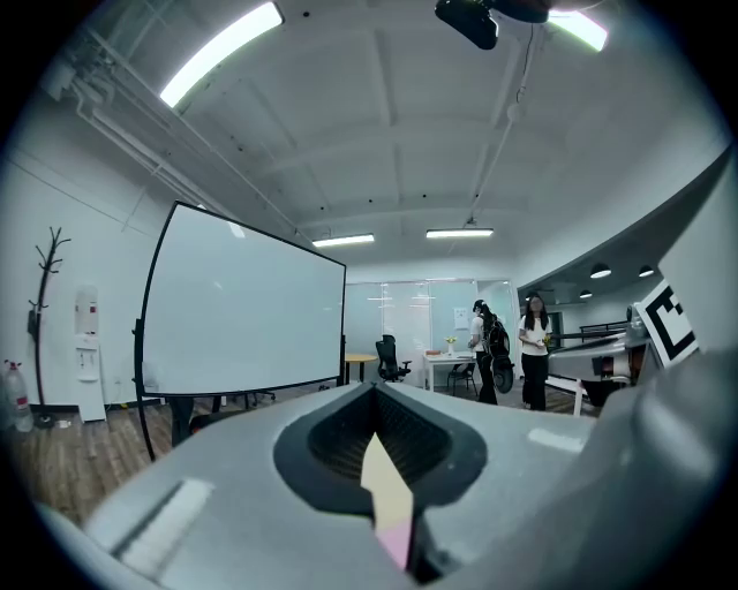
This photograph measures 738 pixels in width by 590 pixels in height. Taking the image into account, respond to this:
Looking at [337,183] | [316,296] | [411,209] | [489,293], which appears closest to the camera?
[316,296]

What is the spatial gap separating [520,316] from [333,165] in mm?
4850

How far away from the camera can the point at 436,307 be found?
366.1cm

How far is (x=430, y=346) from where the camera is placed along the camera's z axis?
3.492 metres

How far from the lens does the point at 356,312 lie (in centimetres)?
395.3

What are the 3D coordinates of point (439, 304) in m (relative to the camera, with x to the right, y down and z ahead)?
(1.517, 0.139, 3.662)

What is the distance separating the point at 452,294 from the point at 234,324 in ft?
12.650

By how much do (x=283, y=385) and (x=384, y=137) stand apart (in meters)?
2.969

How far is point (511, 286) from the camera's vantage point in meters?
3.444

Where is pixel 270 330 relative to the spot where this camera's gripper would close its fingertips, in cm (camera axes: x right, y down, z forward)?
(-55.4, 12.0, 75.5)

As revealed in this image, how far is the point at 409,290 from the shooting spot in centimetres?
385.1

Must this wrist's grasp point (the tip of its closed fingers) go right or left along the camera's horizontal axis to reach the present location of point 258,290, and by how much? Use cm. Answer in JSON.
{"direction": "left", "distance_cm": 60.2}

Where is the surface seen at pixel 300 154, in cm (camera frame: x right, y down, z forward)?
(-107.2, -219.7, 210.2)

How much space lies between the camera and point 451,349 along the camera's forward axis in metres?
2.766

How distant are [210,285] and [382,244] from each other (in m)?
3.921

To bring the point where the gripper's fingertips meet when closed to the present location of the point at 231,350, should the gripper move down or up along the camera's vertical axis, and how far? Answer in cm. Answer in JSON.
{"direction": "down", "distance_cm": 20.0}

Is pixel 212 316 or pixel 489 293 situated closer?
pixel 212 316

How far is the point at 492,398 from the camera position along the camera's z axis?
1.815 meters

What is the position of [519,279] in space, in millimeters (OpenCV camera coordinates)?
(3478, -448, 3332)

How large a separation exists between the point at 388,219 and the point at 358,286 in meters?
1.659

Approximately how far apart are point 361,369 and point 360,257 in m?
2.646

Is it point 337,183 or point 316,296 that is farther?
point 337,183

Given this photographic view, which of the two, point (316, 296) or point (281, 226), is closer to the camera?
point (316, 296)

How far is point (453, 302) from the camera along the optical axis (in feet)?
11.869

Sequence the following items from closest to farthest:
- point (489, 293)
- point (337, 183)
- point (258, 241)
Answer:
point (258, 241)
point (337, 183)
point (489, 293)

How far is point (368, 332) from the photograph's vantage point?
3.802m

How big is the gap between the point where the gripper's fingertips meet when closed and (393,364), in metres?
3.137
